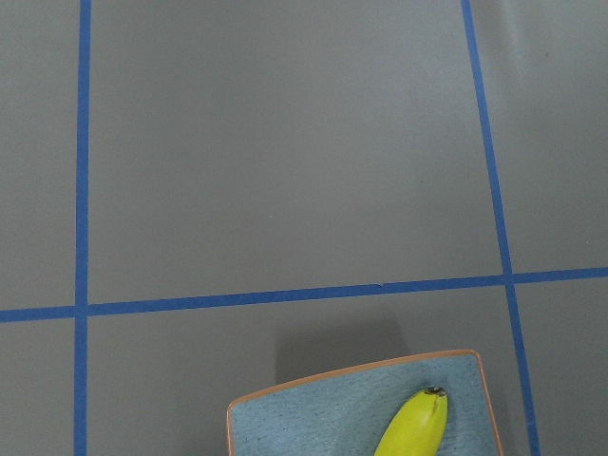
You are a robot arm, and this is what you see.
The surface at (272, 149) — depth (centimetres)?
43 cm.
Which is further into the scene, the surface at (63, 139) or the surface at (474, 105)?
The surface at (474, 105).
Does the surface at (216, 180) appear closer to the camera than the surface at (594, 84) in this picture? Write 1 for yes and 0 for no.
1
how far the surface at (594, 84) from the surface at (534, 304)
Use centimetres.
27 cm.
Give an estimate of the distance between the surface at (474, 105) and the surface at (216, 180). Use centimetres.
29 cm.
